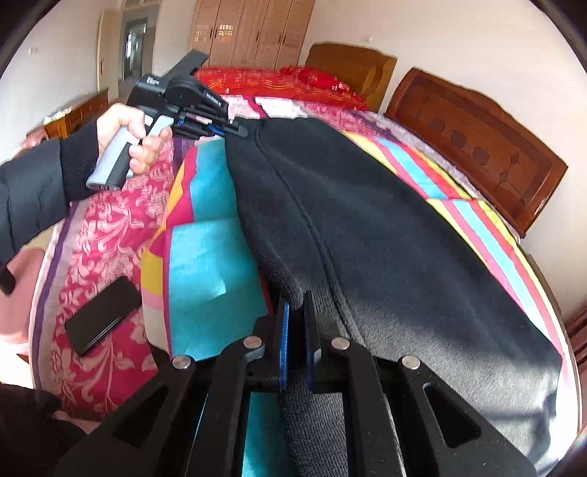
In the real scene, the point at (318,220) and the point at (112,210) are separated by 0.54 m, point to point.
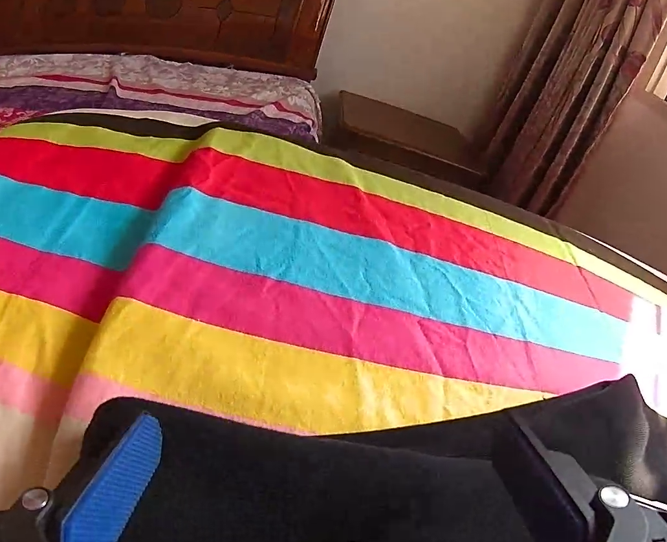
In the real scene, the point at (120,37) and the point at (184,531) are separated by 1.55 m, point to point.
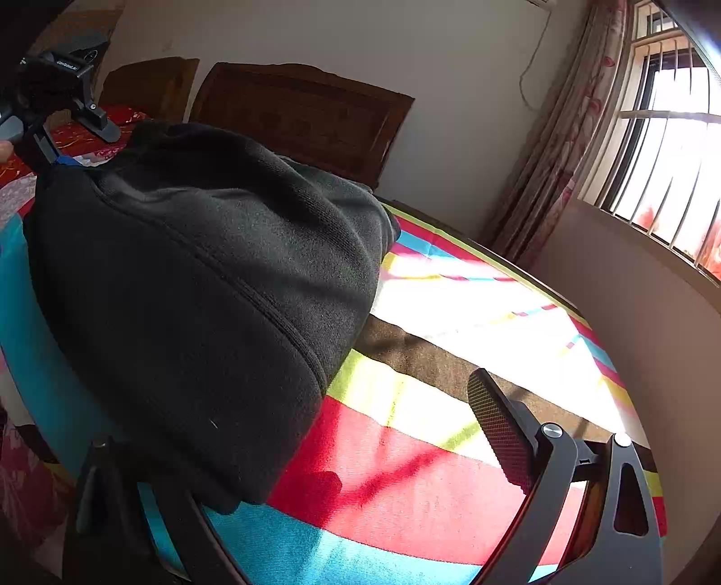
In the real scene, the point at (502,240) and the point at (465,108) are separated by 0.84 m, point to point.
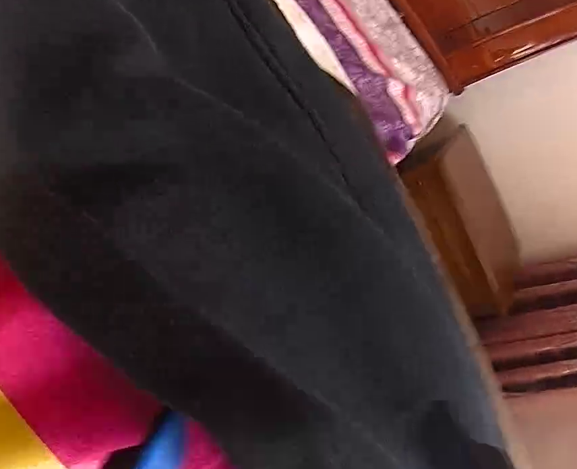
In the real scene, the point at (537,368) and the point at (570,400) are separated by 0.16 m, point to point.
